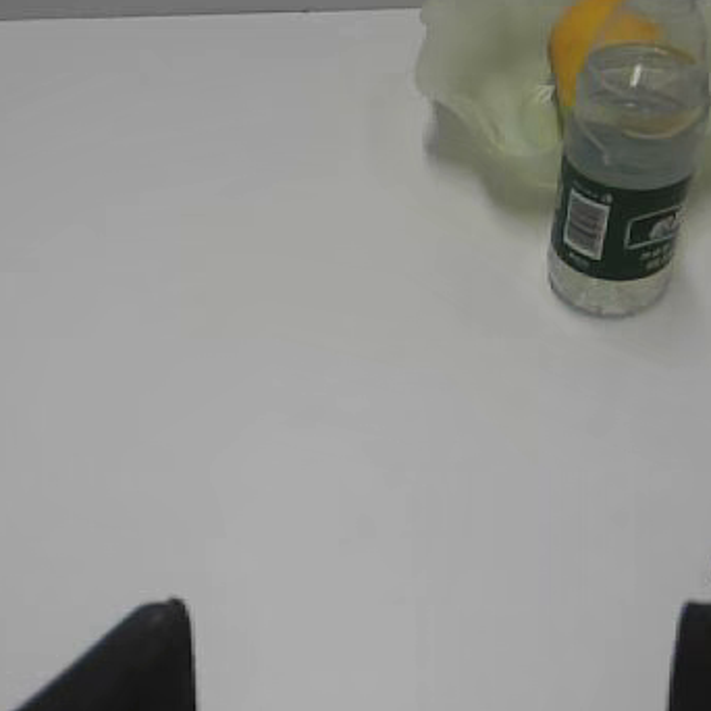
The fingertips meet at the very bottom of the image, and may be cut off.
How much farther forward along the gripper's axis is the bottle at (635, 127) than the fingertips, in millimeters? 329 millimeters
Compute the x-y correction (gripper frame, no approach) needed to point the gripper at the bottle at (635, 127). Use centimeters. Right: 8.8 centimeters; up: 3.1 centimeters
